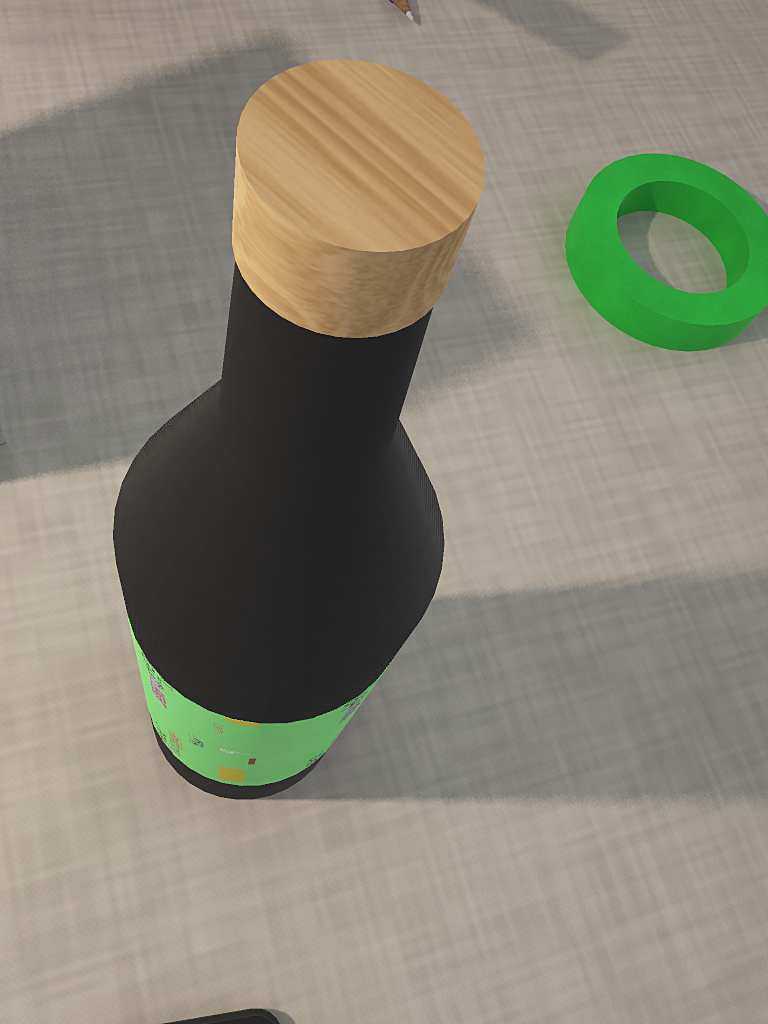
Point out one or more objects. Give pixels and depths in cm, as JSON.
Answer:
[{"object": "bottle", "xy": [297, 447], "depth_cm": 14.7}]

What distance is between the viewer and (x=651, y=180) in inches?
20.18

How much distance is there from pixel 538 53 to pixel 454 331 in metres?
0.223

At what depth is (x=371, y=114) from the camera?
0.113m

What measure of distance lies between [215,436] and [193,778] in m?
0.218

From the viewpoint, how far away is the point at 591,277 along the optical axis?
48.9 cm

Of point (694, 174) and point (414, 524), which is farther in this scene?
point (694, 174)

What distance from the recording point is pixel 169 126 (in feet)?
1.632

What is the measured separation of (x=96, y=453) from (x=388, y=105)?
326 millimetres

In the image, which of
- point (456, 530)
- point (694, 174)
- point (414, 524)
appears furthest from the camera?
point (694, 174)

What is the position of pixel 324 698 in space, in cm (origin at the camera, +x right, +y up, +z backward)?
(-1.4, -4.3, -21.4)

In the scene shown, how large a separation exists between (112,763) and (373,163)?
306mm

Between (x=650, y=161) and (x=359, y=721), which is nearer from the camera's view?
(x=359, y=721)

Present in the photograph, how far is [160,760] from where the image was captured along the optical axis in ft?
1.200

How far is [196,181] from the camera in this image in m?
0.486

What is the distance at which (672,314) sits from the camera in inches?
18.73

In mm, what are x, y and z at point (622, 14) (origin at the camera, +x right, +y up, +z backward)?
(155, 324, -604)

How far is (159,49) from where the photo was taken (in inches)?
20.43
